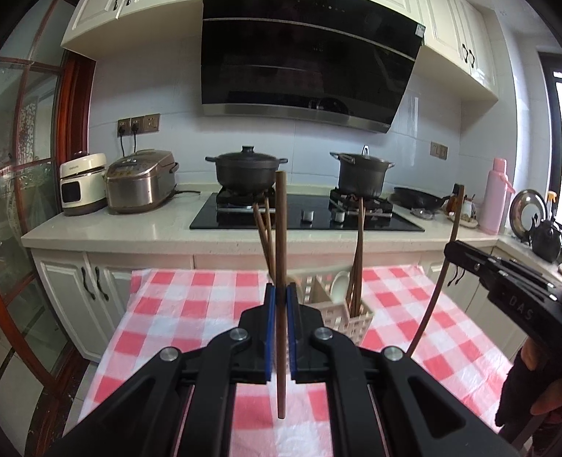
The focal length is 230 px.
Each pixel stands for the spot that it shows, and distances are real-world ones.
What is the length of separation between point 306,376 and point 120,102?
1346 mm

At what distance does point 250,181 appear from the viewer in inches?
28.95

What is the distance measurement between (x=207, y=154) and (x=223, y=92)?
322 millimetres

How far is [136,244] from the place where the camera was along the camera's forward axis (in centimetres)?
50.8

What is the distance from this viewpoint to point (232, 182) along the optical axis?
0.74m

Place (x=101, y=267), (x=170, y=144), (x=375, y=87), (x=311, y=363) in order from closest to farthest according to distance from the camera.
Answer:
1. (x=311, y=363)
2. (x=101, y=267)
3. (x=375, y=87)
4. (x=170, y=144)

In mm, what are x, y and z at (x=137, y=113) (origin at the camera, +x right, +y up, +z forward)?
(-726, 592, 866)

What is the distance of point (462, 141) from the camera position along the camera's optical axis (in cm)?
112.7

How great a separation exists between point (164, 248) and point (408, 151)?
4.384 ft

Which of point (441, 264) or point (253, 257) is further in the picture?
point (441, 264)

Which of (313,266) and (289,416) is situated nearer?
(289,416)

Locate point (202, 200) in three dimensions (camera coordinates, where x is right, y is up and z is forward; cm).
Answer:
(-32.1, 11.5, 88.0)

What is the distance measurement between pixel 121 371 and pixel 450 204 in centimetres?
146.9

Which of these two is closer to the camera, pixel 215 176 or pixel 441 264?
pixel 441 264

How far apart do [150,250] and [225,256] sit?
0.20 metres

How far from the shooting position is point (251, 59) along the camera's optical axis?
696mm

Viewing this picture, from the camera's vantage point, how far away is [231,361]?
6.3cm

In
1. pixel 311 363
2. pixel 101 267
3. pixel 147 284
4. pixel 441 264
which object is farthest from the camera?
pixel 441 264

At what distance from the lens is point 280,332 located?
0.12 metres

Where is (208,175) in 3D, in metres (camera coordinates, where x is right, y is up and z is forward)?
(-0.358, 0.263, 1.052)

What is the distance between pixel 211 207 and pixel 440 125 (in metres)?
1.46

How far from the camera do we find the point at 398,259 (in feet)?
2.15

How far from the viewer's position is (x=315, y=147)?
107.7cm
